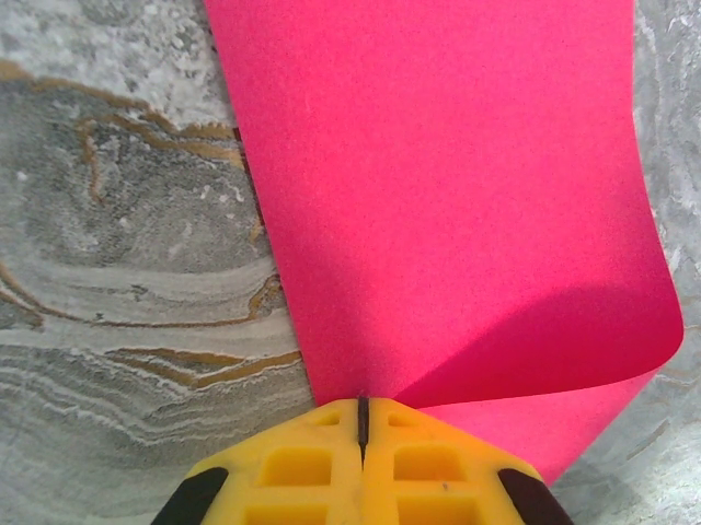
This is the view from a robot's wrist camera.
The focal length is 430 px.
distance from camera to the sheet @ <438, 219>: 8.9 centimetres
distance from camera to the spot at pixel <481, 318>: 10.3 centimetres
distance from camera to the spot at pixel <209, 300>: 7.3 centimetres
distance from camera to the grey veined tabletop @ <111, 219>: 6.4 centimetres
distance from camera to the spot at pixel <642, 120>: 11.1 centimetres
